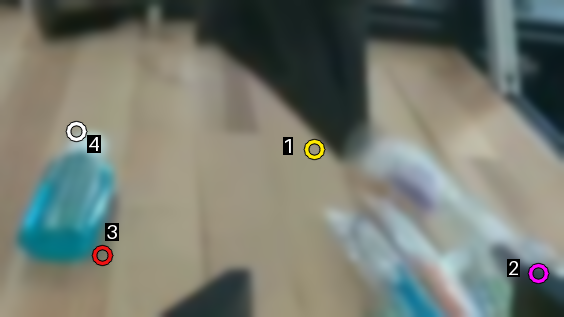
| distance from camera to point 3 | 32.7 centimeters |
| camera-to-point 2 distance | 9.9 centimeters |
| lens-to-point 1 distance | 44.9 centimeters |
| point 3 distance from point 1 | 17.3 centimeters |
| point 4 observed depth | 42.8 centimeters |
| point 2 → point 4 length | 37.2 centimeters |
